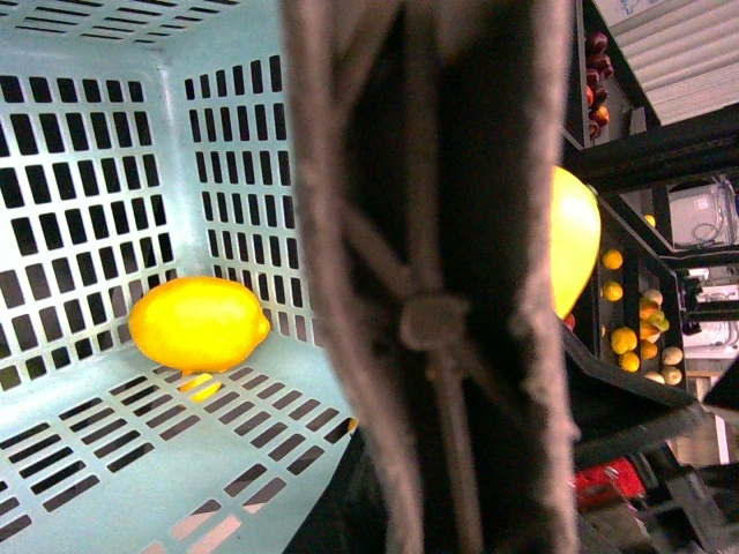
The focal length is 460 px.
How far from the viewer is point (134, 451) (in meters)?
0.244

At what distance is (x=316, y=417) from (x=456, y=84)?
231 millimetres

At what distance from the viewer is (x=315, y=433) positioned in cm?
25.2

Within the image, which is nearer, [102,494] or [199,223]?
[102,494]

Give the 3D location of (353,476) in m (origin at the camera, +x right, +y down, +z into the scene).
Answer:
(-0.003, 0.032, 0.076)

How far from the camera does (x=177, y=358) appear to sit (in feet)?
0.923

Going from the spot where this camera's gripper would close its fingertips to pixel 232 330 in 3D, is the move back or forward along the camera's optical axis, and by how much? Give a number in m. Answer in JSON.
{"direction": "forward", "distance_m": 0.187}

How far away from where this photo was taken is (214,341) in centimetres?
28.3

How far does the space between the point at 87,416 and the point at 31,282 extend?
0.083 meters

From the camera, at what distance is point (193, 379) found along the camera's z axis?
0.966ft

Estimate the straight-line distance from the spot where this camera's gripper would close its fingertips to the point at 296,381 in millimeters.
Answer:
198

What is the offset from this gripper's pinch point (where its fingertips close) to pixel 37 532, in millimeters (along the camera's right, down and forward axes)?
(-155, 88, 99)

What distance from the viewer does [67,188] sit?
25.8 cm

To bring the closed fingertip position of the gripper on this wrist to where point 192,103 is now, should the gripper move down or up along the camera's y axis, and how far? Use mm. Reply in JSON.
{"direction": "up", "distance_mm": 133}

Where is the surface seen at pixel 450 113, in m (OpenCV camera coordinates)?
(0.011, -0.023, 0.062)

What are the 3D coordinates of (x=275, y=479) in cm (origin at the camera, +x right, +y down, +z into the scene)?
(-4.5, 9.5, 22.2)

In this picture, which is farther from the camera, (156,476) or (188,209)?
(188,209)

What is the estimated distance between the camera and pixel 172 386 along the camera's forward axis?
0.288m

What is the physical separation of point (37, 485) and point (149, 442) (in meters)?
0.052

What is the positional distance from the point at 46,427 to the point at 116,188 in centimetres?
15.2

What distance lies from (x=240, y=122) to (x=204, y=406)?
0.556 ft

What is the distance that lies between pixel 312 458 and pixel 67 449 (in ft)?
0.582

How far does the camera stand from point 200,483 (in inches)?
8.77

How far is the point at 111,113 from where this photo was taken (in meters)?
0.268
